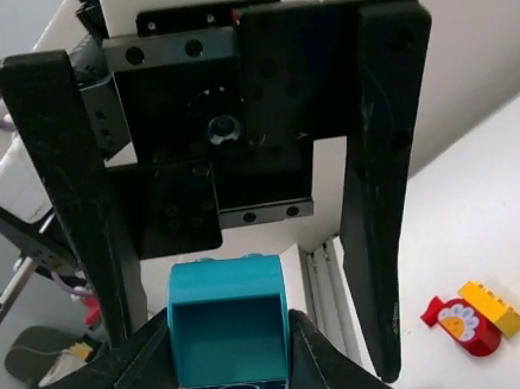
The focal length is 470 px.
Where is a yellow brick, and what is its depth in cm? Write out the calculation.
Position in the image: (486, 303)
Edges: (465, 283), (518, 329)
Size in pixels = sqrt((518 - 465)**2 + (329 - 283)**2) = 70 px
Real size ~ 7.0 cm
Depth = focal length * real size / size in pixels = 470 * 7.0 / 70 = 47.0 cm
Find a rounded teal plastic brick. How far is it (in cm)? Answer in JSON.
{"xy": [227, 304], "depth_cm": 12.7}
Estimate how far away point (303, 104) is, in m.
0.170
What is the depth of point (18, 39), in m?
1.890
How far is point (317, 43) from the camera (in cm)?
15.5
